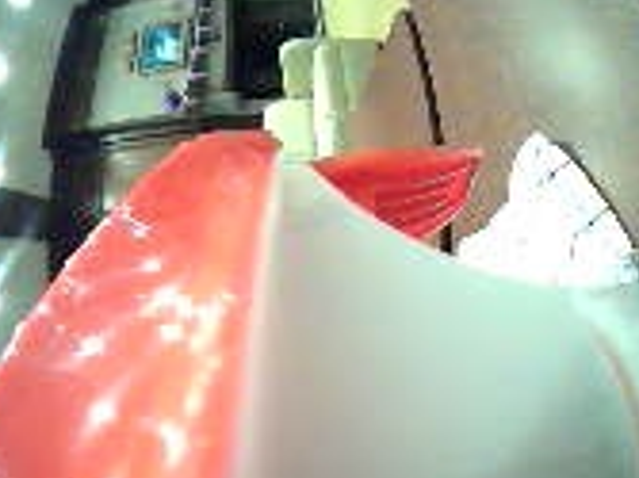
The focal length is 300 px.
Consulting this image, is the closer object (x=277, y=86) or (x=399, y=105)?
(x=399, y=105)

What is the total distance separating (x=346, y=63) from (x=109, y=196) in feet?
12.289

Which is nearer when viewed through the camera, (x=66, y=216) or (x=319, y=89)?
(x=319, y=89)

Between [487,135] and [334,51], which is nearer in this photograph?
[487,135]

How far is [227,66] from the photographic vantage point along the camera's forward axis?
11.804ft

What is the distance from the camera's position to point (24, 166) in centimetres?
272.8

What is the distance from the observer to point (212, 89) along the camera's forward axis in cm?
354.6

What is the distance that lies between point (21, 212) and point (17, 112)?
4.739 ft

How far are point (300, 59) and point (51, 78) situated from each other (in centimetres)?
429.6

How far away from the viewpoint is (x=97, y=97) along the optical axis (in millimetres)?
3356

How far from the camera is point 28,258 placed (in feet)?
9.058

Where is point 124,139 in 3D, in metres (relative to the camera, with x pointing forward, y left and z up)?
(3.638, 2.751, 1.565)

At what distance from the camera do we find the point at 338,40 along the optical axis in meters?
1.730

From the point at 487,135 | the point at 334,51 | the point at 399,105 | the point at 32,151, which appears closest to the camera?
the point at 487,135

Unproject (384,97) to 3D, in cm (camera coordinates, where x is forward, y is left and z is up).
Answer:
(73.6, -17.6, 36.0)

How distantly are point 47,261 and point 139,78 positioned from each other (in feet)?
9.994

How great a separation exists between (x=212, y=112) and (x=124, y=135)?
140.3 cm

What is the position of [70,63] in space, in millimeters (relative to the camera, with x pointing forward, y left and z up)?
(3259, 3697, 3034)

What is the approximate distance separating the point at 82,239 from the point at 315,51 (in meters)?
4.062

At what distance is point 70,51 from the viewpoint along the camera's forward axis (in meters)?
3.257

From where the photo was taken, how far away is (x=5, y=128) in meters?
2.356

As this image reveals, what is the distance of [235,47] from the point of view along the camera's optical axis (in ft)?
12.183

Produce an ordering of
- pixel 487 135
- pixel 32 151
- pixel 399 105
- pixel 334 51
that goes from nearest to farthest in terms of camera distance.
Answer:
pixel 487 135 → pixel 399 105 → pixel 334 51 → pixel 32 151
